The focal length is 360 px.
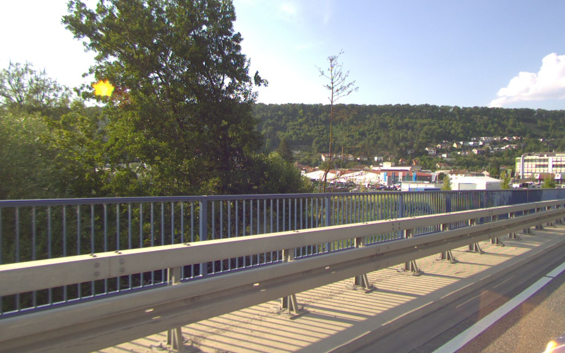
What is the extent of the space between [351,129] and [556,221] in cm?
1236

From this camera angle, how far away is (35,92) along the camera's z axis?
35260mm

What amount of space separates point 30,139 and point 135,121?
6300mm

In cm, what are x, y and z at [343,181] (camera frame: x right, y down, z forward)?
(363, 31, 2187)

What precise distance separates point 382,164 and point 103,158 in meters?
15.1

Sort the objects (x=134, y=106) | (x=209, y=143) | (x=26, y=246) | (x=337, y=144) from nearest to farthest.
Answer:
1. (x=26, y=246)
2. (x=134, y=106)
3. (x=209, y=143)
4. (x=337, y=144)

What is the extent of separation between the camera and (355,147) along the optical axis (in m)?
20.5

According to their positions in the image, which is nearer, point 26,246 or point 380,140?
point 26,246

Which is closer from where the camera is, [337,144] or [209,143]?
[209,143]

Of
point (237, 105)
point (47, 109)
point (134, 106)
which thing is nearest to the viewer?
point (134, 106)

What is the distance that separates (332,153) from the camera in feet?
75.4

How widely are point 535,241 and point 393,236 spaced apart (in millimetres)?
3816

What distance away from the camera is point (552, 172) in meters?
50.9

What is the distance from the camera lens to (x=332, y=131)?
2285 centimetres

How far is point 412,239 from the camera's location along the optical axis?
822cm

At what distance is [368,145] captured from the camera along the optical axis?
881 inches

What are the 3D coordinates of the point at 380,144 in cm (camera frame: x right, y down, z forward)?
(585, -188, 2212)

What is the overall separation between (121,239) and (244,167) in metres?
8.45

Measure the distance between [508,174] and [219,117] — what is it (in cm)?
4681

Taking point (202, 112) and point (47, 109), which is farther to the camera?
point (47, 109)

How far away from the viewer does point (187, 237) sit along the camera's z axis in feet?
41.9

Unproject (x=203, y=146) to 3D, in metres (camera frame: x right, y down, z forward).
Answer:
(-4.00, -1.47, 17.87)

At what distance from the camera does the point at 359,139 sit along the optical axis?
73.7 ft
